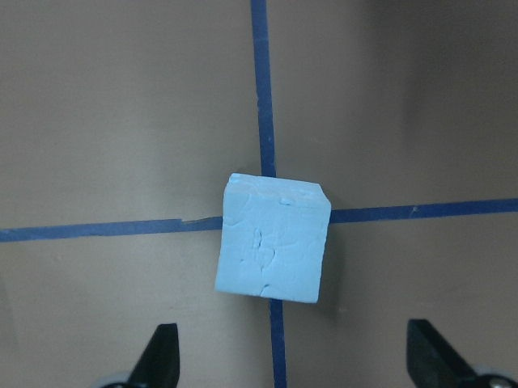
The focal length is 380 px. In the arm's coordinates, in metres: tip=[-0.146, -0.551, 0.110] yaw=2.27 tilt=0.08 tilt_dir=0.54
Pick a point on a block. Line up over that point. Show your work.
Block: pixel (276, 218)
Where the gripper would land: (285, 279)
Gap right in the picture ≈ -0.004 m
Gap up in the picture ≈ 0.035 m
Picture right, in the arm's axes = (cos(yaw), sin(yaw)) = (cos(2.27), sin(2.27)) = (-0.644, 0.765)
Picture up, in the arm's axes = (-sin(yaw), cos(yaw)) = (-0.765, -0.644)
Move = gap right × picture right + gap up × picture up = -0.004 × (-0.644, 0.765) + 0.035 × (-0.765, -0.644) = (-0.024, -0.026) m
Target = tip + move = (-0.146, -0.551) + (-0.024, -0.026) = (-0.170, -0.577) m
Length of the move = √((-0.024)² + (-0.026)²) = 0.035 m
Already lined up (within 0.02 m)? 0.035 ≥ 0.02, so no
